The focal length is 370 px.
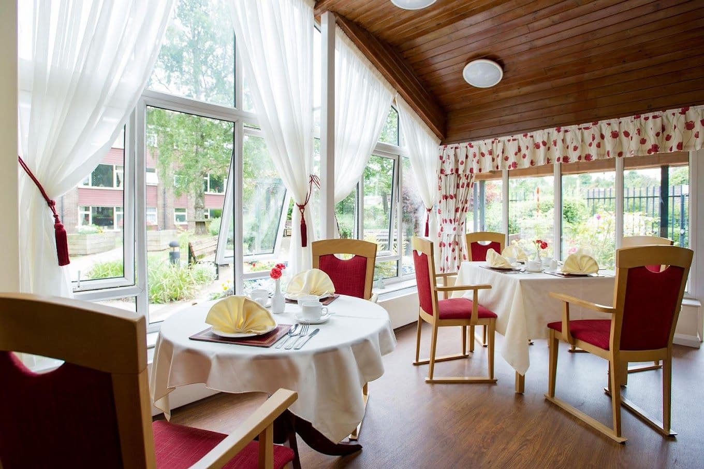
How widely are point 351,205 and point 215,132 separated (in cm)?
173

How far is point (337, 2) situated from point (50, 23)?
215 centimetres

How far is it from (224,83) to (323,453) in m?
2.66

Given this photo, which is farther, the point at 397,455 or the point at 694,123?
the point at 694,123

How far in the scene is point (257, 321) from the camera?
1.47 meters

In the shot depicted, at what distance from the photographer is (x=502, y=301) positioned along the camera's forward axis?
2.84 m

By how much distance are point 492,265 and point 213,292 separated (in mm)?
2297

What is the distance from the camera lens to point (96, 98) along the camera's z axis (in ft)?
6.84

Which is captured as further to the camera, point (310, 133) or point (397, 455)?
point (310, 133)

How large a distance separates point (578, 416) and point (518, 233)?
271 cm

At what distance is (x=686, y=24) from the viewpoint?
10.6 ft

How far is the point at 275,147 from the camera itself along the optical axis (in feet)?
9.97

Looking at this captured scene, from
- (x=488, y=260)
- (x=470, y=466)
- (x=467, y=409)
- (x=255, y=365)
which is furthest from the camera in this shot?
(x=488, y=260)

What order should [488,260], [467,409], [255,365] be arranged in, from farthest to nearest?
[488,260], [467,409], [255,365]

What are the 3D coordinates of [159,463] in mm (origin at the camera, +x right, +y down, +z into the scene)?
(-579, 685, 1115)

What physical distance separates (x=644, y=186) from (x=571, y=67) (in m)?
1.45

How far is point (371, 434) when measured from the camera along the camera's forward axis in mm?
2135

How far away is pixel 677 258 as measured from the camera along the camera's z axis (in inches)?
80.7

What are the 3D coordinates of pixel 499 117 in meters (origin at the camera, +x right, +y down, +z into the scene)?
(1.84, -1.45, 4.62)

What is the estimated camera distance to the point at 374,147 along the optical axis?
4.09 metres

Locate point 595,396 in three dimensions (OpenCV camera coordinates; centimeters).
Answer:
(169, 113, 258)

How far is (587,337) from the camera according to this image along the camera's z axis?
2.30 metres

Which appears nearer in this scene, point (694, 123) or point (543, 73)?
point (694, 123)
